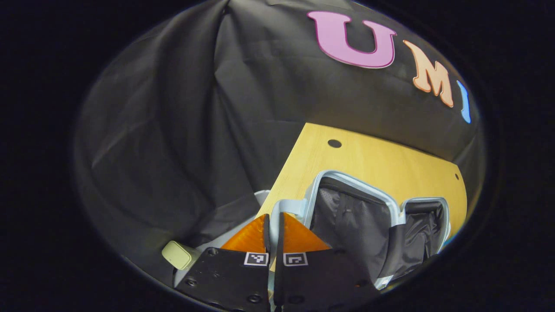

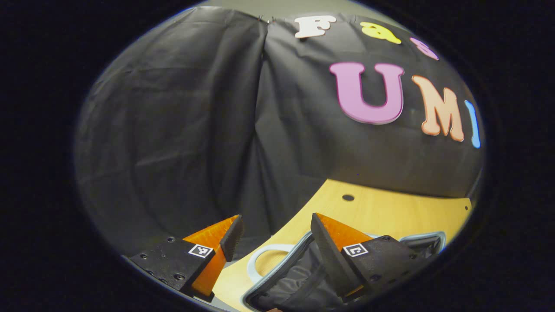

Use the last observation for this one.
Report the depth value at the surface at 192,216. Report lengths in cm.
52.9 centimetres
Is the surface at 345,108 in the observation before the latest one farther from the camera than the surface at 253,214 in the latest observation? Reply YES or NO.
NO
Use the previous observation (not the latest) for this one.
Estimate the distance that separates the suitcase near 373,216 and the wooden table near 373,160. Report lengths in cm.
25.0 centimetres
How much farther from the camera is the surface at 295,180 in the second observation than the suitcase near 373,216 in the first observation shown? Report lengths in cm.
53.6 centimetres
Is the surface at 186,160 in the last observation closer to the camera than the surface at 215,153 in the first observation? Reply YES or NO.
YES
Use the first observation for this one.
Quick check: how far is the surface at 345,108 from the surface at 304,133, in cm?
20.6 centimetres
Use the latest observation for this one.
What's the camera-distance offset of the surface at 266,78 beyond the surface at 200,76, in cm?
19.9 centimetres
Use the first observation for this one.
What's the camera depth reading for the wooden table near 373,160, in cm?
37.9 centimetres
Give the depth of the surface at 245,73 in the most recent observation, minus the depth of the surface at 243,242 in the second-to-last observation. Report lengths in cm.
47.7 centimetres
